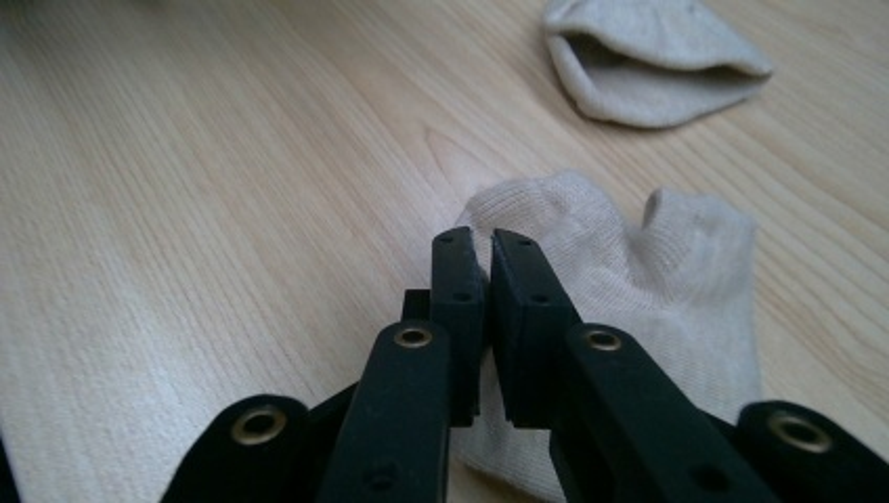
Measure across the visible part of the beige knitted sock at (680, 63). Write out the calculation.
Actual size ≈ 8.7 cm
Edges: (554, 63), (770, 63)
Size in pixels = 770 − 554 = 216 px
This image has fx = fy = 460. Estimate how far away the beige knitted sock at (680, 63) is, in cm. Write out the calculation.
Depth = focal length × actual size ÷ size in pixels = 460 × 8.7 ÷ 216 = 18.5 cm
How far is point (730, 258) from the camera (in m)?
0.105
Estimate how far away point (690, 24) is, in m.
0.182
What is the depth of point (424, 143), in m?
0.161
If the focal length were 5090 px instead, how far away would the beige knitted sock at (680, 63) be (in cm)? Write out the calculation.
Depth = focal length × actual size ÷ size in pixels = 5090 × 8.7 ÷ 216 = 205.0 cm
